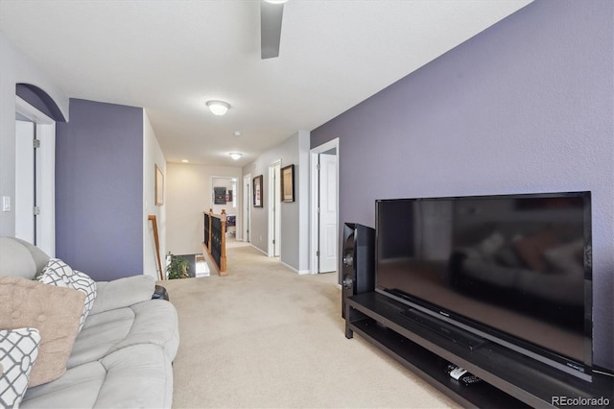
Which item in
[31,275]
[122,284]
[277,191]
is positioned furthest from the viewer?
[277,191]

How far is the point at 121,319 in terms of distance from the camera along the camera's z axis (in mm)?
1724

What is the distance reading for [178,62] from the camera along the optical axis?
2354 millimetres

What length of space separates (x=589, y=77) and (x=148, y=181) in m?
4.48

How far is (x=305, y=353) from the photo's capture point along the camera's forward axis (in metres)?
2.12

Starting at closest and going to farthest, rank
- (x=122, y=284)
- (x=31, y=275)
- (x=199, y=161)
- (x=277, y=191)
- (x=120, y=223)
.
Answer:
(x=31, y=275) → (x=122, y=284) → (x=120, y=223) → (x=277, y=191) → (x=199, y=161)

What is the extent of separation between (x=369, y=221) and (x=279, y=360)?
1748 mm

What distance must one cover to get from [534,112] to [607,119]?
0.34 meters

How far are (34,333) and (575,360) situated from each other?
2.28 m

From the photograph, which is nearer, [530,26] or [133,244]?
[530,26]

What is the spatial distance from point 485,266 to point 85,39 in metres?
3.11

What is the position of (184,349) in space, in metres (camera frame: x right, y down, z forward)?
(-0.96, 1.14, 2.17)

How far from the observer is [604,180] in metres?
1.38

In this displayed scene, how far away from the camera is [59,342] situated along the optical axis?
1206 mm

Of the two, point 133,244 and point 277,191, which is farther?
point 277,191

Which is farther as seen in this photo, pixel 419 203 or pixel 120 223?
pixel 120 223

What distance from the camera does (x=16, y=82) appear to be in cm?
214

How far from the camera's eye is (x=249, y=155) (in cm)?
680

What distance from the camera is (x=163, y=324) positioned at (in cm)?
164

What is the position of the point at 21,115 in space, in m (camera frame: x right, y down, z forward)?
(-2.84, -0.88, 2.75)

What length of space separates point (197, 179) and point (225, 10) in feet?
23.5

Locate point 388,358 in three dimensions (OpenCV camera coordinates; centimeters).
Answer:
(60, 115, 207)

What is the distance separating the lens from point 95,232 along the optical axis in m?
3.25
